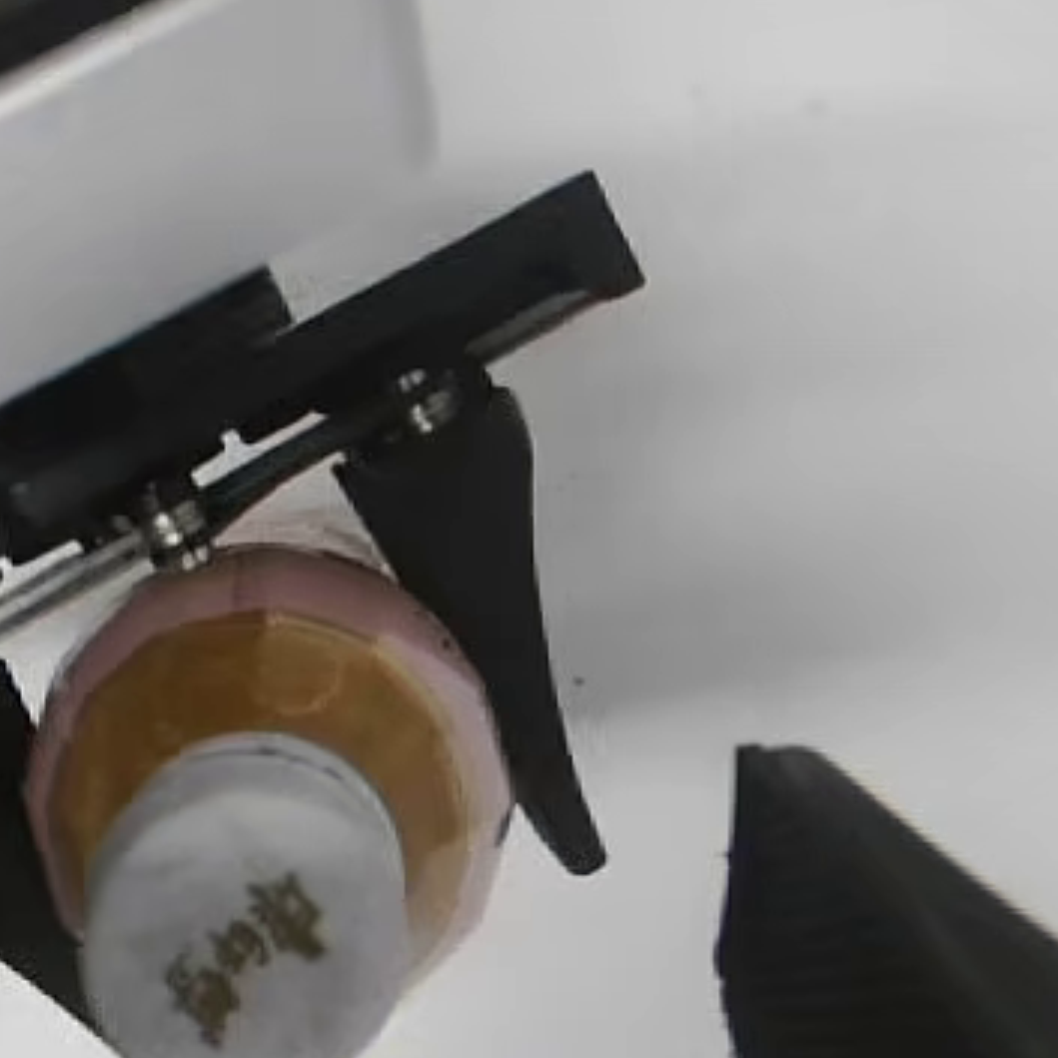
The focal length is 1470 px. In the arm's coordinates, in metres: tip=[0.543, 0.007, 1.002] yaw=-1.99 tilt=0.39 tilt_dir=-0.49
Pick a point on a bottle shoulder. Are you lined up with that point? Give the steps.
Bottle shoulder: at (280, 687)
Going straight down, the gripper lands at: (356, 823)
Error right in the picture ≈ -0.007 m
Error up in the picture ≈ 0.009 m
Picture right, in the arm's axes = (cos(yaw), sin(yaw)) = (cos(-1.99), sin(-1.99)) = (-0.407, -0.913)
Picture up, in the arm's axes = (-sin(yaw), cos(yaw)) = (0.913, -0.407)
Move = error right × picture right + error up × picture up = -0.007 × (-0.407, -0.913) + 0.009 × (0.913, -0.407) = (0.011, 0.003) m
Goal = tip + move = (0.543, 0.007) + (0.011, 0.003) = (0.554, 0.010) m
Length of the move = √(0.011² + 0.003²) = 0.011 m
Lined up (within 0.02 m)? 0.011 < 0.02, so yes
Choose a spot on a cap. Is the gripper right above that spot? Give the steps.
Cap: at (244, 945)
Going straight down, the gripper lands at: (356, 823)
Error right in the picture ≈ -0.011 m
Error up in the picture ≈ -0.010 m
Picture right, in the arm's axes = (cos(yaw), sin(yaw)) = (cos(-1.99), sin(-1.99)) = (-0.407, -0.913)
Picture up, in the arm's axes = (-sin(yaw), cos(yaw)) = (0.913, -0.407)
Move = error right × picture right + error up × picture up = -0.011 × (-0.407, -0.913) + (-0.010) × (0.913, -0.407) = (-0.005, 0.014) m
Goal = tip + move = (0.543, 0.007) + (-0.005, 0.014) = (0.538, 0.021) m
Length of the move = √((-0.005)² + 0.014²) = 0.015 m
Lined up (within 0.02 m)? 0.015 < 0.02, so yes
